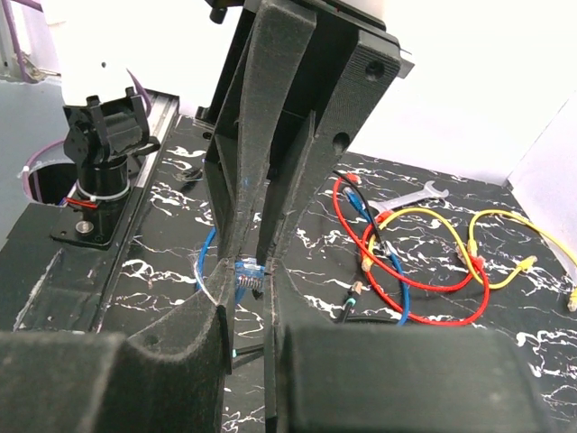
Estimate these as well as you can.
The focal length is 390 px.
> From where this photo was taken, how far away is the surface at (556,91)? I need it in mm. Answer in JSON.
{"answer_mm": 771}
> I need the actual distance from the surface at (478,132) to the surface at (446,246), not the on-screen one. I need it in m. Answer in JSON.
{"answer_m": 0.320}
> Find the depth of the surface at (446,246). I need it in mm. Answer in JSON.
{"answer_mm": 643}
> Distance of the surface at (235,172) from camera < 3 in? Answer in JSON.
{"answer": false}
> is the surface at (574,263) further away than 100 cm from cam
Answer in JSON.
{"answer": false}
